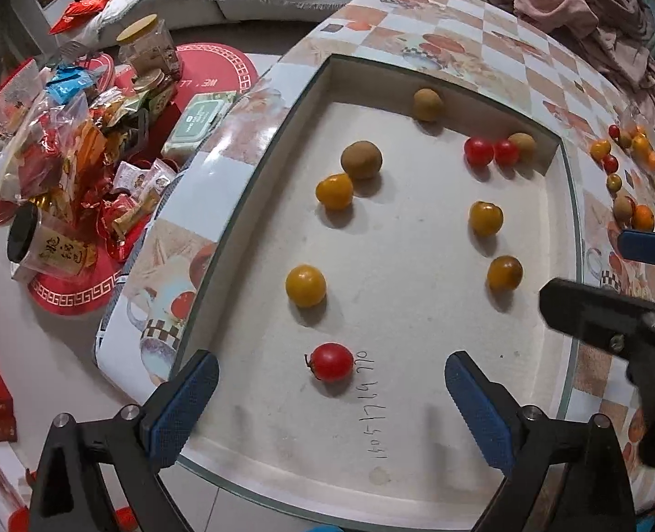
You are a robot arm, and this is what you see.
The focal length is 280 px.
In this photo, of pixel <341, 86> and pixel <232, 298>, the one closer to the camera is pixel <232, 298>.
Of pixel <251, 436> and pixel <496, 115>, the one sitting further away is pixel <496, 115>.
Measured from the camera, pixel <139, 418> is 2.3in away.
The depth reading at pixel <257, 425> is 5.3in.
